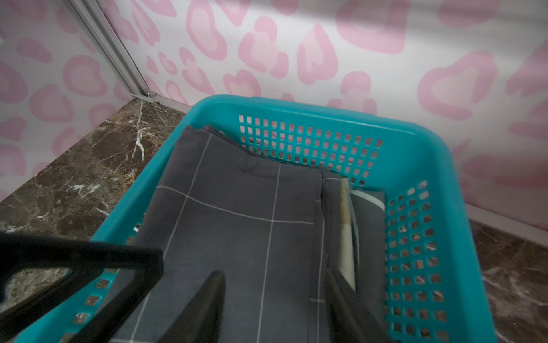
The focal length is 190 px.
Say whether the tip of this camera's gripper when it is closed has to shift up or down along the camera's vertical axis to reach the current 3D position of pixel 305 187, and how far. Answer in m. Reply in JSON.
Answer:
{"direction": "up", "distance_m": 0.036}

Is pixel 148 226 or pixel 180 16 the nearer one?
pixel 148 226

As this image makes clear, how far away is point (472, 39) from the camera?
6.45 inches

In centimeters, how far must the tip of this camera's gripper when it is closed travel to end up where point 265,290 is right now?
7.1

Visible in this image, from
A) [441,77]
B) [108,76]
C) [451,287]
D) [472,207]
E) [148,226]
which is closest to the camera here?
[451,287]

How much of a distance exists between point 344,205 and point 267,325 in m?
0.129

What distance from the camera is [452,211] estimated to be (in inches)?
5.55

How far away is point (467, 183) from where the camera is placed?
0.826 ft

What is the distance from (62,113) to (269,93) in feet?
1.315

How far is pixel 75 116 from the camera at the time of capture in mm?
383

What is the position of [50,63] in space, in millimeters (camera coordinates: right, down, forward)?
(-382, -175, 331)

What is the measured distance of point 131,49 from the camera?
0.383 meters

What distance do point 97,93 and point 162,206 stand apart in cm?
40.6

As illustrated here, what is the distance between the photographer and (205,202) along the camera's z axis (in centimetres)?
17.9

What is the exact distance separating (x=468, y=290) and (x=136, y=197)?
24.0 cm

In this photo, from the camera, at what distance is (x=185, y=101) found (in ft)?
1.376

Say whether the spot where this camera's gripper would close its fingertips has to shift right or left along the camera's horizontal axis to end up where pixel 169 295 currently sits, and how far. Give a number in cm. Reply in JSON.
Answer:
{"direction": "left", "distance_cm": 7.5}

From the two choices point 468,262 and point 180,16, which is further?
point 180,16

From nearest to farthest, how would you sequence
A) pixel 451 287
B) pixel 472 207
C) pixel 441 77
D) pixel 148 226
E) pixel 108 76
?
pixel 451 287
pixel 148 226
pixel 441 77
pixel 472 207
pixel 108 76

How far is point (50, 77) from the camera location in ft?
1.106

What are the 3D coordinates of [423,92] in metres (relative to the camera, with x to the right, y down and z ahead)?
(0.164, -0.080, 0.206)

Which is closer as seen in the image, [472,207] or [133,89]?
[472,207]

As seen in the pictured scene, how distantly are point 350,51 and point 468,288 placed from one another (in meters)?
0.214

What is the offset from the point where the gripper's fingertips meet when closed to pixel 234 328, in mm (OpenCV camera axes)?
(-28, 56, 45)

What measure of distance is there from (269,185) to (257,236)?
0.054m

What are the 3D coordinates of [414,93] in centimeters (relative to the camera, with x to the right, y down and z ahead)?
(15.8, -8.0, 21.1)

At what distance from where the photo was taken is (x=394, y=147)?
19.9 cm
